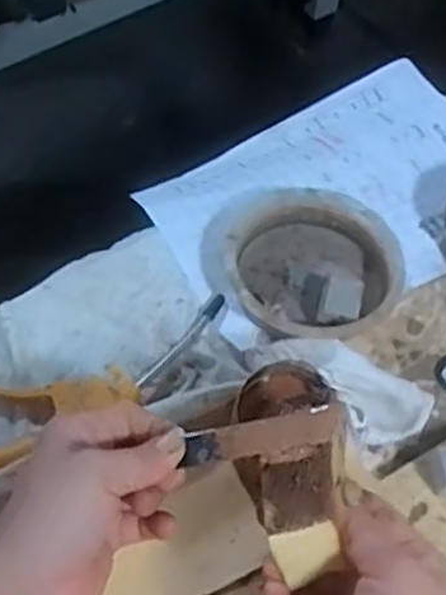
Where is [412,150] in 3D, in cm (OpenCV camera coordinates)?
(16.1, -12.7, 67.3)

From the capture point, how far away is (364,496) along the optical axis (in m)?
0.397

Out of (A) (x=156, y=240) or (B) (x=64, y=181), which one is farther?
(B) (x=64, y=181)

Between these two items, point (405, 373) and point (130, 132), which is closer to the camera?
point (405, 373)

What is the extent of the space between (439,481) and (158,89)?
54.47 inches

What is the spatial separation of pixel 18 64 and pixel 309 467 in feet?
4.014

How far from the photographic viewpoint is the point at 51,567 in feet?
1.169

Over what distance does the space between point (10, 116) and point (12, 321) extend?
1.045 metres

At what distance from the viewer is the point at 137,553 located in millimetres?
489

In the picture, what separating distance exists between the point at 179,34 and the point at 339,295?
130.9 cm

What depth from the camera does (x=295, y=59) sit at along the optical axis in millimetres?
1880

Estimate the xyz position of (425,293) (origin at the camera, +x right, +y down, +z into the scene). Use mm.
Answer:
(153, -5, 611)

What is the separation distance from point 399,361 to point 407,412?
53mm

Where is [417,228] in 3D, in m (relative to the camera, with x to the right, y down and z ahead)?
(0.155, -0.057, 0.636)

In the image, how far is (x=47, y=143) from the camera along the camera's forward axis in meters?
1.602

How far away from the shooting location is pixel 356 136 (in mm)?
691

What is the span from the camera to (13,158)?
155.8 centimetres

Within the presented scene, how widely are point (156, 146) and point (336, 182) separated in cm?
119.8

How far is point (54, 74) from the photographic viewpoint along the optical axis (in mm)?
1526

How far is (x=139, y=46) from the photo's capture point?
1656 millimetres
